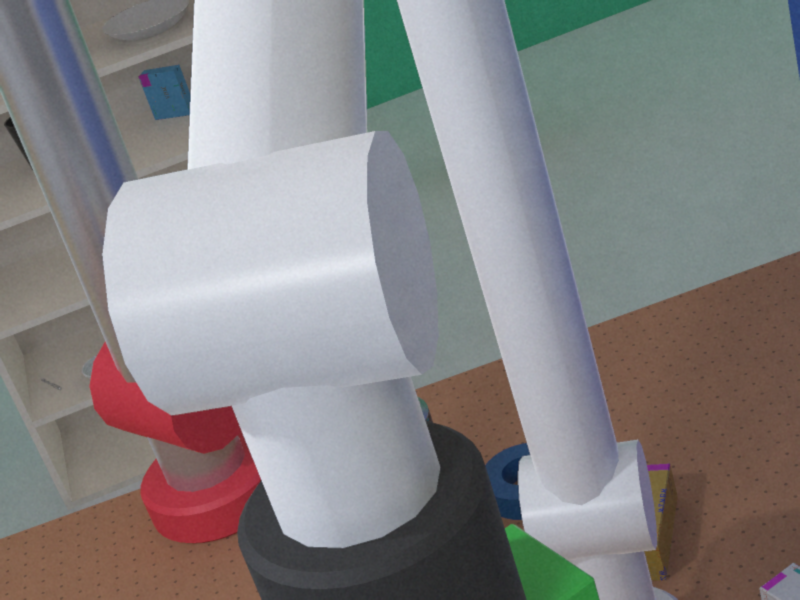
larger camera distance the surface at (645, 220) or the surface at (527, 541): surface at (645, 220)
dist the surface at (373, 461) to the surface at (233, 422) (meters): 0.736
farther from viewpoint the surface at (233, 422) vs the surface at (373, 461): surface at (233, 422)
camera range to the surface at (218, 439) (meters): 1.091
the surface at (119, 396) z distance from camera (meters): 1.085
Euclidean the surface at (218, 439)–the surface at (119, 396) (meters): 0.079
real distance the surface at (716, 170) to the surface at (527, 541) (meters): 2.964
